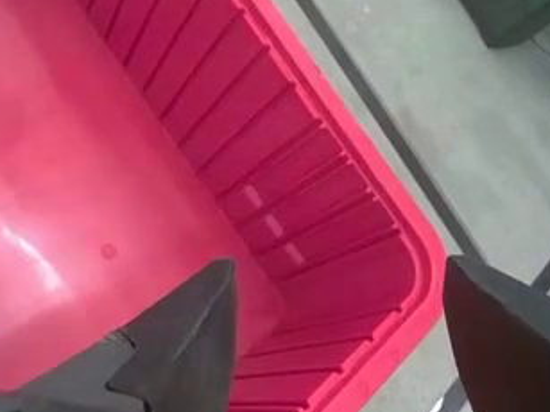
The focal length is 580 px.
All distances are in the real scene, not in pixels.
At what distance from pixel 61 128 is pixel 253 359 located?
267mm

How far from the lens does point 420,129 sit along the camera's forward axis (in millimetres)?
2123

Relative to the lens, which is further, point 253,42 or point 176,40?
point 176,40

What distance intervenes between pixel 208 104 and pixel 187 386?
1.443 feet

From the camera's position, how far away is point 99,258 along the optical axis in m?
0.51

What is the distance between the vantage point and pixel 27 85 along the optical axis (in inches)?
20.42

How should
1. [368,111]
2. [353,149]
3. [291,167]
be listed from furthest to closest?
1. [368,111]
2. [291,167]
3. [353,149]

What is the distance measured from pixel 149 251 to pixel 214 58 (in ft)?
0.60

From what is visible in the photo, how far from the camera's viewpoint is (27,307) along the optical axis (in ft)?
1.54

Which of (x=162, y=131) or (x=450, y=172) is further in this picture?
(x=450, y=172)

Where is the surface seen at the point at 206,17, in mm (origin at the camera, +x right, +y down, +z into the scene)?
(-52, -144, 436)

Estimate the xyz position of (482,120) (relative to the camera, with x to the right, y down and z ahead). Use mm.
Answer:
(844, -347, 2332)

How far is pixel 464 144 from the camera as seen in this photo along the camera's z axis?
222.3 centimetres

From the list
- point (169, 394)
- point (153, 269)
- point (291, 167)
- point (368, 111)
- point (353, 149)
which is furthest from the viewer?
point (368, 111)

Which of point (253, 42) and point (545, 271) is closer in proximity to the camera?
point (253, 42)

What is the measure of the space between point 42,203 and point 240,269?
0.19 m

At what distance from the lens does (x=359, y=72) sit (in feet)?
6.75

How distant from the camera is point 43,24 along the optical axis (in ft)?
1.77

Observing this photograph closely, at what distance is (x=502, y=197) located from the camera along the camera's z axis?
2.24m

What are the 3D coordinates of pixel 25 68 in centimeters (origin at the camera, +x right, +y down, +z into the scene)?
(-22.5, -12.4, 52.2)

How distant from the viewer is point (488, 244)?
2.11m

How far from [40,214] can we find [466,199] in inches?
73.22

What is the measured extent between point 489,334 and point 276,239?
1.487 ft
